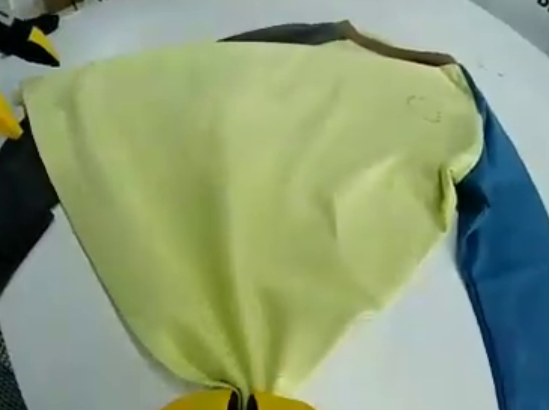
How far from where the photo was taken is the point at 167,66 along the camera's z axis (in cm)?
23.4

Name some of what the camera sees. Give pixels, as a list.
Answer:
- blue cloth strip [519,307]

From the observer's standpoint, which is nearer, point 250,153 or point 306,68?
point 250,153

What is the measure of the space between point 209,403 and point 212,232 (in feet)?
0.280

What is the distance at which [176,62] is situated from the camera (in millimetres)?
238

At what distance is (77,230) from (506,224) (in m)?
0.275

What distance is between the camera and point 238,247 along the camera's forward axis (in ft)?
0.493

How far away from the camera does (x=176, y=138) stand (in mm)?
191

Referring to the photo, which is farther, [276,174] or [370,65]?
[370,65]

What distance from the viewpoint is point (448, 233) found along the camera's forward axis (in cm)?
17.5

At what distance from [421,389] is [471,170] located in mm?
157

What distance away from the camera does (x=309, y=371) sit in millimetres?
125

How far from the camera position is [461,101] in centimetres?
25.5

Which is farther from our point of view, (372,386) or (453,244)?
(453,244)

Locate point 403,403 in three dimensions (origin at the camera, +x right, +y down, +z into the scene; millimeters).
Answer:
(64, 89, 119)

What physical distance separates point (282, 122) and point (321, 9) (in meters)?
0.268

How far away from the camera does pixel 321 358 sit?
0.421ft

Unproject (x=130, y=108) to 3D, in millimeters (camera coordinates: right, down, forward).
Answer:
(-102, -73, 207)
